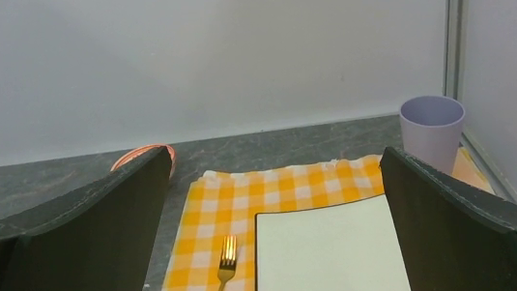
To line up with the fork, the gripper must shift left.
The forward offset of the fork from the gripper's fingertips along the approach axis is 0.068 m.
